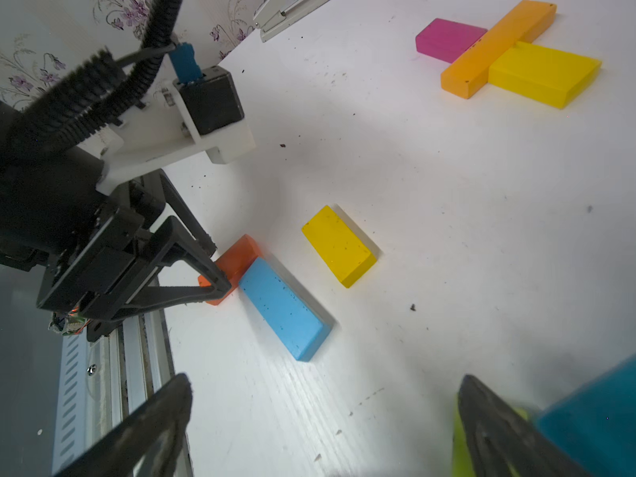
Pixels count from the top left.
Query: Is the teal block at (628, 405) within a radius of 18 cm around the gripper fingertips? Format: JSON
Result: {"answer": true}
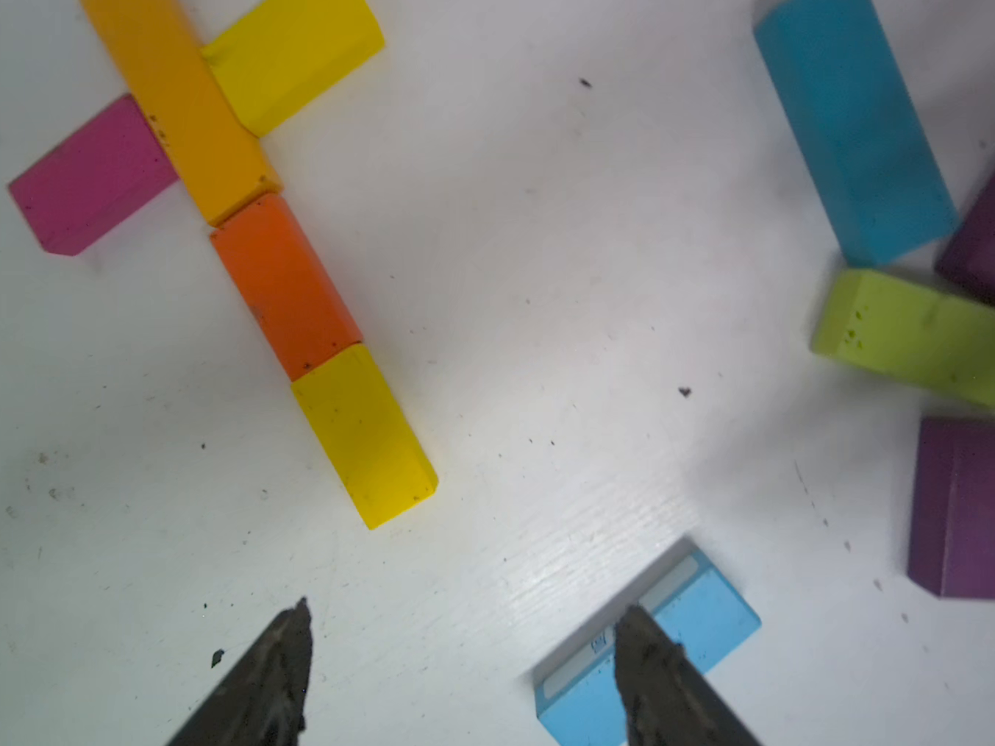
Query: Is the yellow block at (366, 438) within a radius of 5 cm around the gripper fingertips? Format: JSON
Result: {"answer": false}
